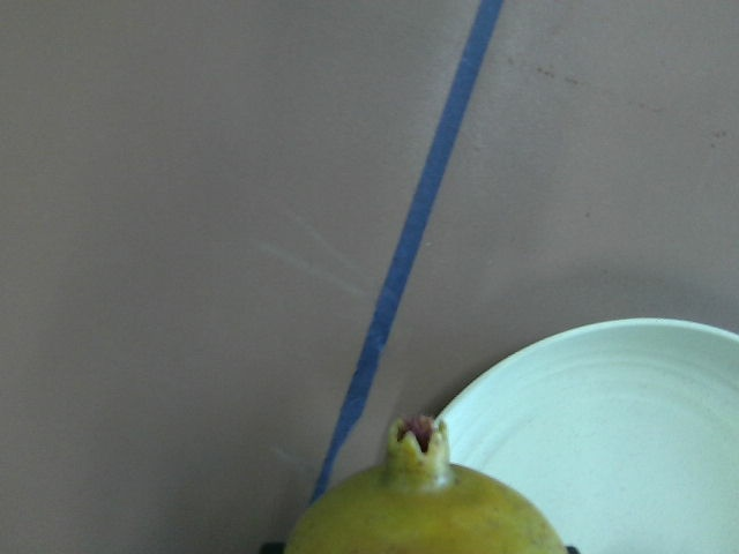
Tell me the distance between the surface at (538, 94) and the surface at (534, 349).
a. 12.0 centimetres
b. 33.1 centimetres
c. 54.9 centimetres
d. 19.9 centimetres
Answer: a.
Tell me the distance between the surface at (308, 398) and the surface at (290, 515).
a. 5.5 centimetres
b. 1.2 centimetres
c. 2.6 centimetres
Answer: a.
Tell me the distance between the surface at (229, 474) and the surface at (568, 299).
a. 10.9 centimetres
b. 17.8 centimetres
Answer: b.
